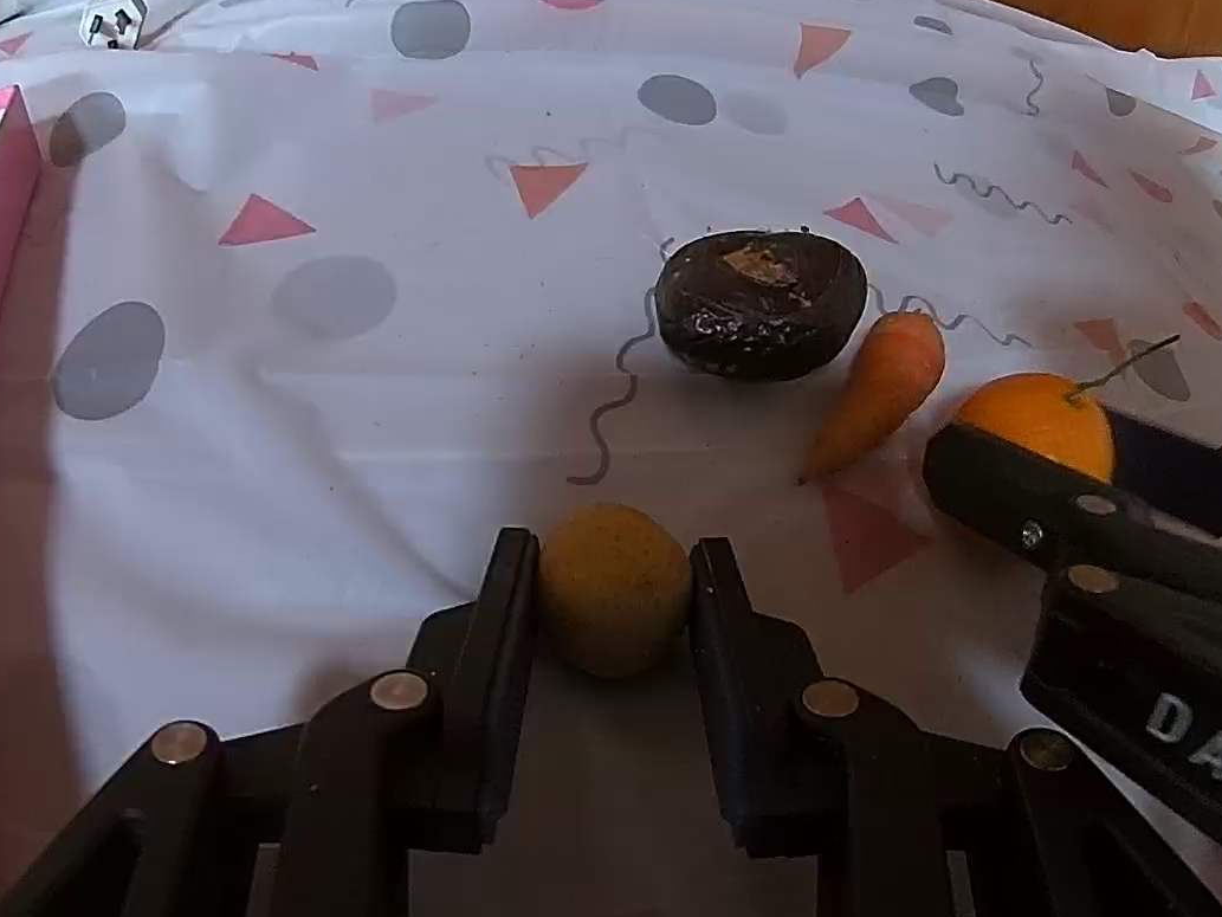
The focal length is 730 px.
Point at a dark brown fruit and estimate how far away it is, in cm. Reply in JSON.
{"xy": [748, 305], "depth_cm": 14.6}
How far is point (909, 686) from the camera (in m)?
0.111
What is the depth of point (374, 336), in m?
0.152
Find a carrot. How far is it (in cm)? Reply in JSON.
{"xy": [899, 359], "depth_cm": 15.4}
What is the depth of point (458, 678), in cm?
8.0
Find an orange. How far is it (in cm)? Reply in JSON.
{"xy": [1025, 407], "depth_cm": 12.6}
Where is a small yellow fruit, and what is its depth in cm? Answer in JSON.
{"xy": [616, 578], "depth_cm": 10.2}
